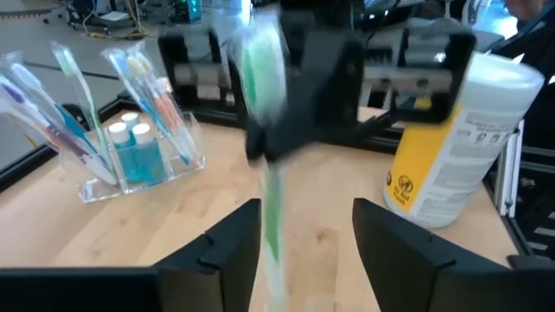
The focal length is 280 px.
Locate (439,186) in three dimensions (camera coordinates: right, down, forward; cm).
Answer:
(19.7, 3.5, 34.5)

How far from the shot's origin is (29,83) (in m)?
0.33

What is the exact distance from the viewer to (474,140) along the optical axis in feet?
0.98

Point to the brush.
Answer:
(270,199)

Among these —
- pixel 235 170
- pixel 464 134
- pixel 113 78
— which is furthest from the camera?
pixel 113 78

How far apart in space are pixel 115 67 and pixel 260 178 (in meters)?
0.27

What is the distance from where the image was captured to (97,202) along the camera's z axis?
401mm

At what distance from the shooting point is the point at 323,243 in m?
0.36

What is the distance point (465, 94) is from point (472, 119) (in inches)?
1.07

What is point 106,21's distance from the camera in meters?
4.01

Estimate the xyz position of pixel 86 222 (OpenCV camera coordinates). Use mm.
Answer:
(-259, 85, 373)

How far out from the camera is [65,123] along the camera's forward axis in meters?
0.36

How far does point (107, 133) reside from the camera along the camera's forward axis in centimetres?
38.5

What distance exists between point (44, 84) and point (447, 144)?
3412mm

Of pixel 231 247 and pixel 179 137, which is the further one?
pixel 179 137

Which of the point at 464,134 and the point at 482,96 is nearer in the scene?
the point at 482,96

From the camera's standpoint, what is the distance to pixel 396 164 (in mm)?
390

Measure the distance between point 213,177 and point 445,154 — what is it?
1.075 ft
